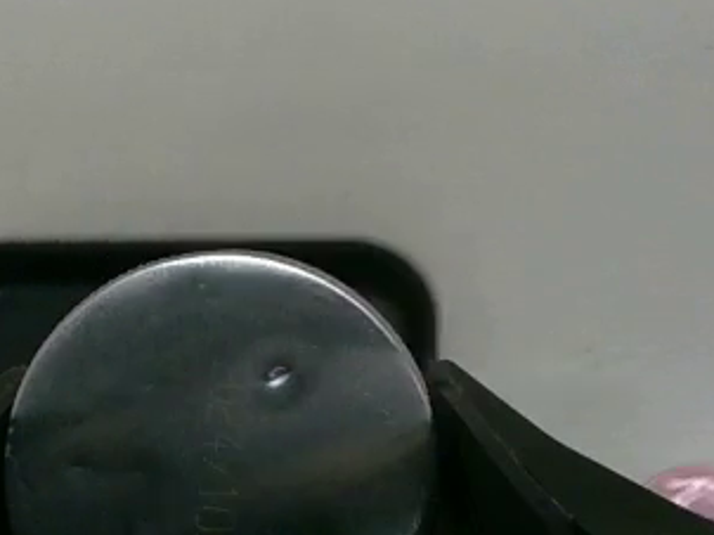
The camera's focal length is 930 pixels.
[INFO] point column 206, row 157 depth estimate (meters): 0.46
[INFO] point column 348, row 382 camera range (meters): 0.12
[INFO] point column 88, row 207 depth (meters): 0.46
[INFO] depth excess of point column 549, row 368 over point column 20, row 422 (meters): 0.29
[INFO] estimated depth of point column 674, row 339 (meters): 0.41
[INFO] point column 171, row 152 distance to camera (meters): 0.47
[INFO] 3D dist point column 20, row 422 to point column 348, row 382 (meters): 0.04
